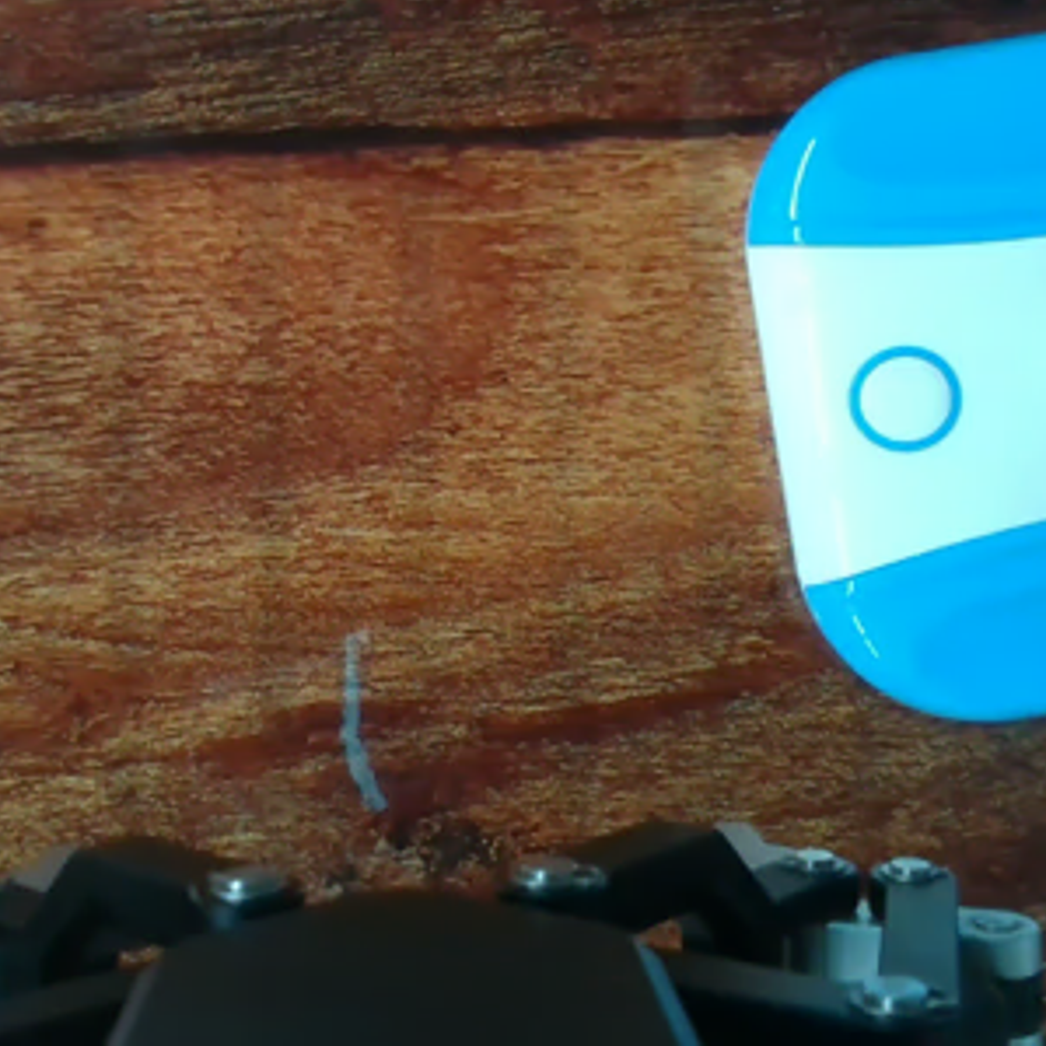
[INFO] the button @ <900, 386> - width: 2.7 centimetres.
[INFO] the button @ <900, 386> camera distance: 39.8 centimetres.
